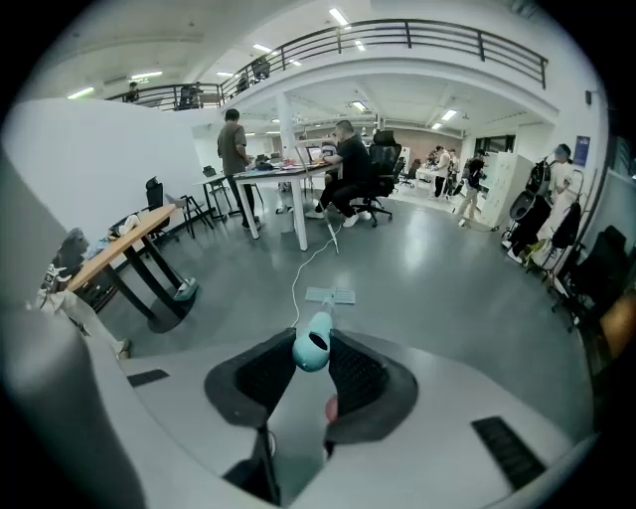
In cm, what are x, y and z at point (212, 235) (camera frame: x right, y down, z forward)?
(-152.8, -27.3, 189.4)

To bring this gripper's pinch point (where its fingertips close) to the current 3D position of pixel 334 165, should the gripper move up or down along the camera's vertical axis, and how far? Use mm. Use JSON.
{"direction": "up", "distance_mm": 1048}

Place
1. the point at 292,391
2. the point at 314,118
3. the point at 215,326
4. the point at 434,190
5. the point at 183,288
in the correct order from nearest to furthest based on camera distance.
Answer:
the point at 292,391 < the point at 215,326 < the point at 183,288 < the point at 314,118 < the point at 434,190

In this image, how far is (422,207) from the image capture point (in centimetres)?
242.5

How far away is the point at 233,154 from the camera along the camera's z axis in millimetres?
1337

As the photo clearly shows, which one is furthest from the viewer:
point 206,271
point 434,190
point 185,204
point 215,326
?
point 434,190

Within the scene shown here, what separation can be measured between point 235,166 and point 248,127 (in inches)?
193.94

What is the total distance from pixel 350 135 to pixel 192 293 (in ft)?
7.078

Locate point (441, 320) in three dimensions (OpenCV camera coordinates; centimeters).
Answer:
(82.1, 44.3, 78.4)

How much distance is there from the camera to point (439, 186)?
3.676 metres

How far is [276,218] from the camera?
2.177m

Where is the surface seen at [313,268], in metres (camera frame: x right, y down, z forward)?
(-0.040, 0.126, 1.263)

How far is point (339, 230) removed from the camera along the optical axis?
1771 mm

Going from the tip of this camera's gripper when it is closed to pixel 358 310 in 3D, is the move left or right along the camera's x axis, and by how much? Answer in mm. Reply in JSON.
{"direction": "right", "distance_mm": 267}

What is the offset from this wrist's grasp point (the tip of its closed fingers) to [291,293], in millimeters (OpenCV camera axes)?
(-186, 236, 955)

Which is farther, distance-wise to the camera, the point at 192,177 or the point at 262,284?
the point at 192,177

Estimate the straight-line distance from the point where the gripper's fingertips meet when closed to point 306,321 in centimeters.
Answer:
86.2

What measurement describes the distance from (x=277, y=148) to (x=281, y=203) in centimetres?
474.5

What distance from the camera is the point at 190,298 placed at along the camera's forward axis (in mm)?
1024

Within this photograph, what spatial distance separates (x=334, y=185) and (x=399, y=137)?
5612mm

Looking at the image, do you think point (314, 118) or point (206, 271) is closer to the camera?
point (206, 271)

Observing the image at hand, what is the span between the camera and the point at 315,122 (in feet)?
9.029

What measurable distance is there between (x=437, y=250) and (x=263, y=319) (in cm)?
178.6

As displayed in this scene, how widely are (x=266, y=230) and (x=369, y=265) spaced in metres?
1.335

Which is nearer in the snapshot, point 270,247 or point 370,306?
point 370,306

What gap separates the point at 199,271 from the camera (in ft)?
4.224

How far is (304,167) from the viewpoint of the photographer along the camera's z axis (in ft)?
3.666
